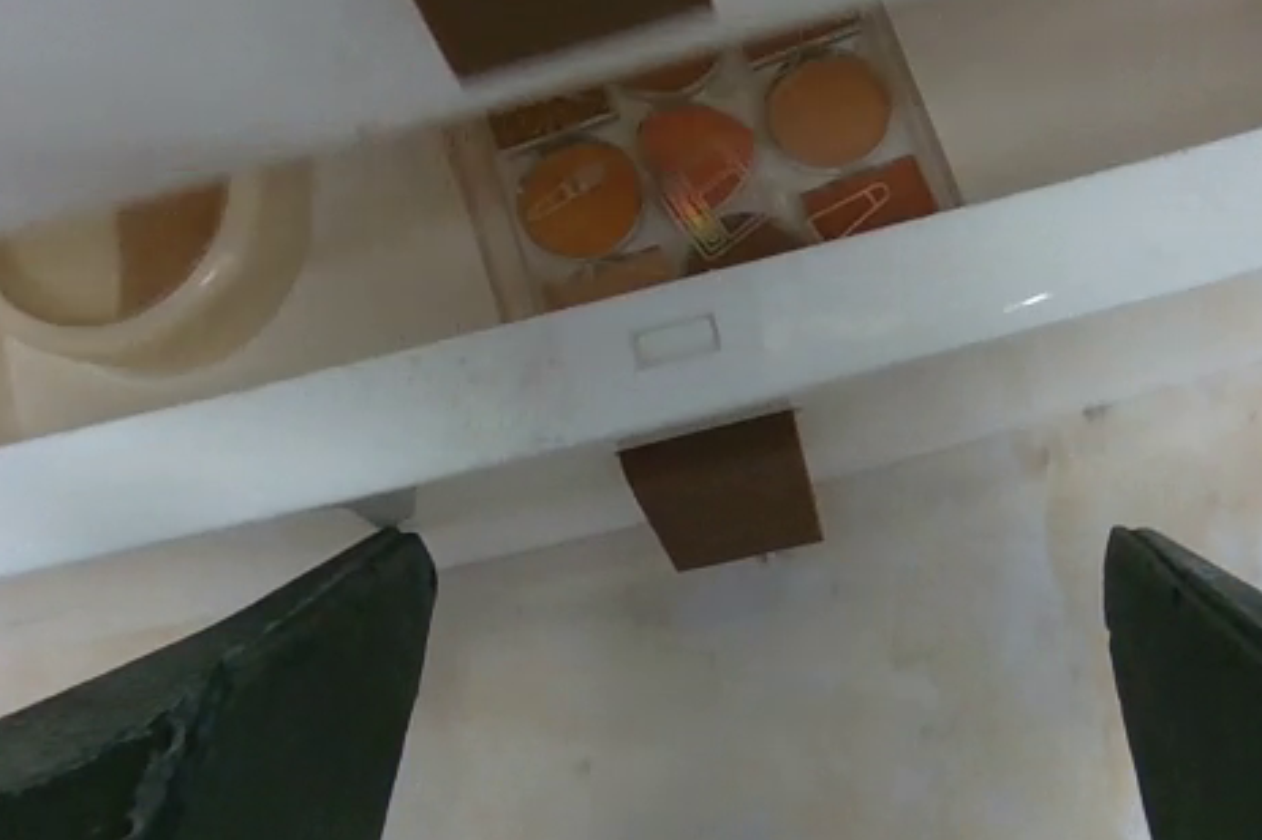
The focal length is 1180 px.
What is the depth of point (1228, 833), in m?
0.109
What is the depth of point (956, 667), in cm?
18.2
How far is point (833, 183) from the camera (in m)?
0.152
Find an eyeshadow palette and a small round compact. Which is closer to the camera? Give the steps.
Eyeshadow palette: pixel (708, 180), depth ~ 15.2 cm
Small round compact: pixel (131, 262), depth ~ 17.6 cm
Depths: 15.2 < 17.6
Closer: eyeshadow palette
